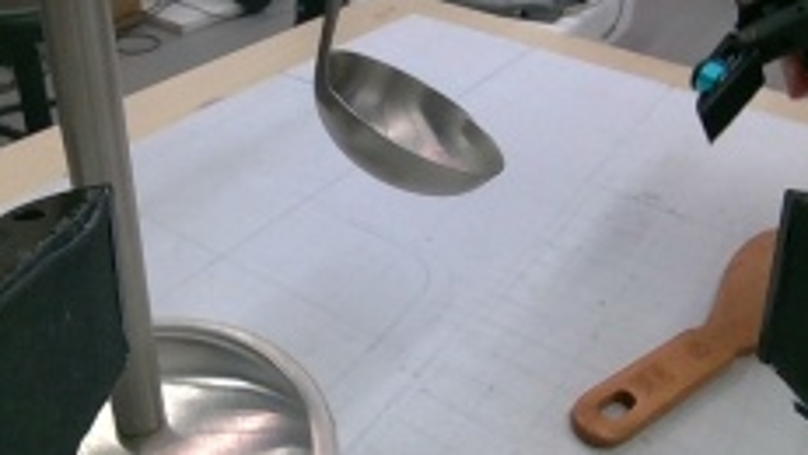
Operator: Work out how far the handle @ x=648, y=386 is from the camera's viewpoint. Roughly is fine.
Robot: 33 centimetres.
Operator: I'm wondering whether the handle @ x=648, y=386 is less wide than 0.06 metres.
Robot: Yes.
